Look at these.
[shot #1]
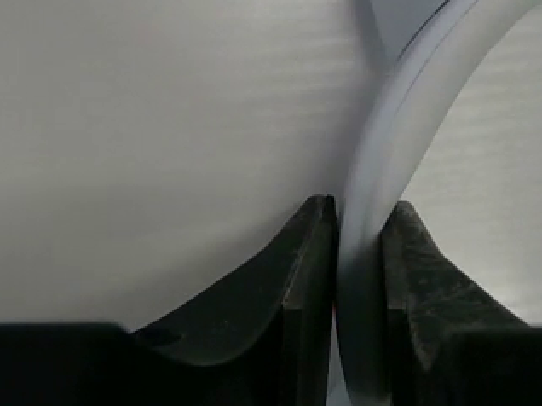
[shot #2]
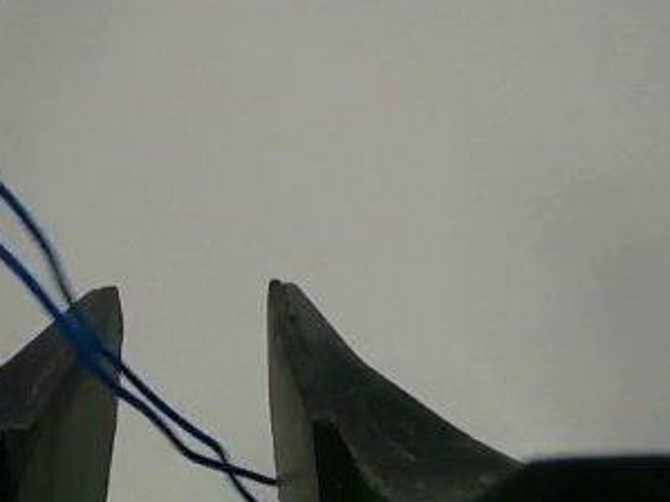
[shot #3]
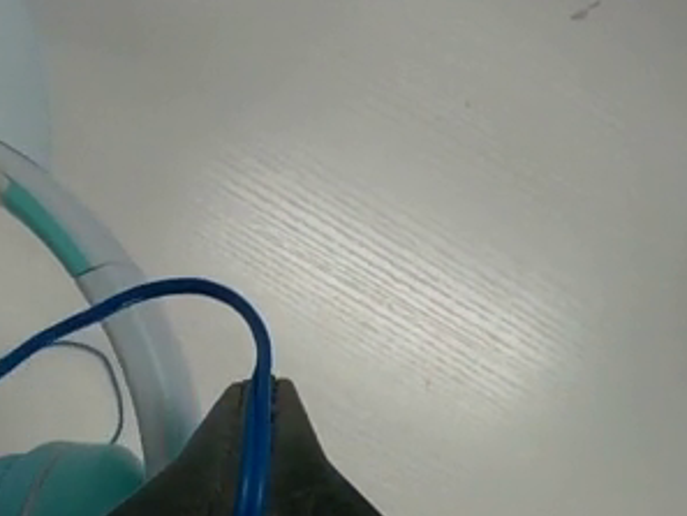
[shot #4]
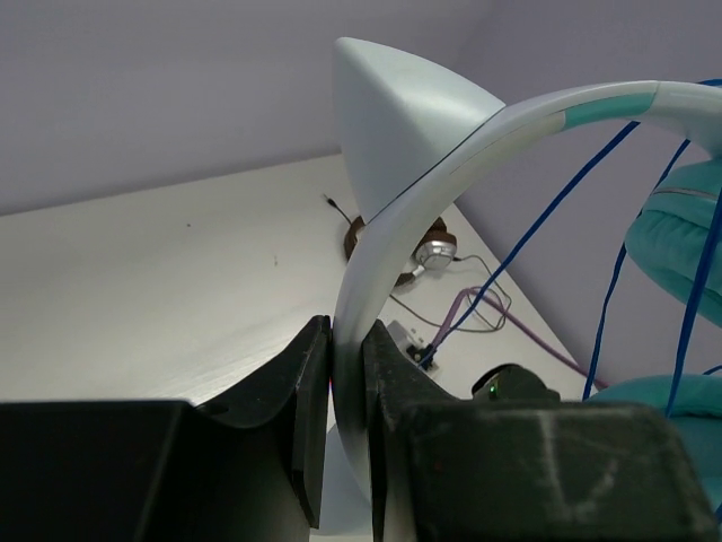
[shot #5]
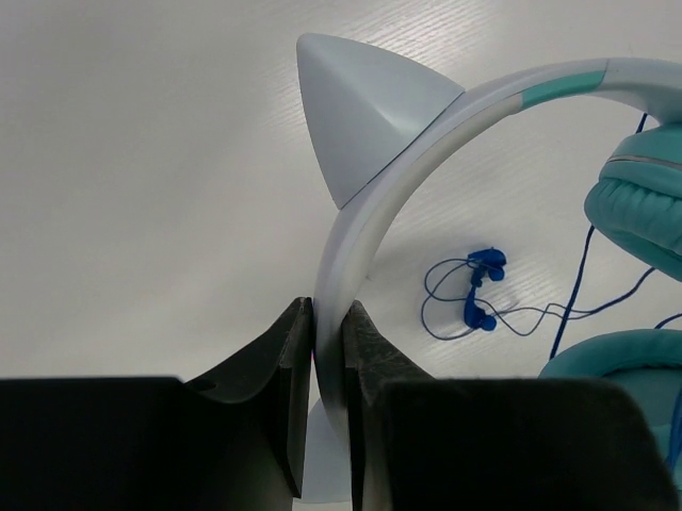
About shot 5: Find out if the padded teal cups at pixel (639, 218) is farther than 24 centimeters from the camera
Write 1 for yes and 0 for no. 0
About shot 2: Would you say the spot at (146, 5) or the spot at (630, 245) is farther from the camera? Probably the spot at (146, 5).
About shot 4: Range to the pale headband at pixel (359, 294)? About 12.4 centimeters.
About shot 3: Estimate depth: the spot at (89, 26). About 39.7 centimeters from the camera.
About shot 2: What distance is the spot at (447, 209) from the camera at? Close to 29.3 centimeters.
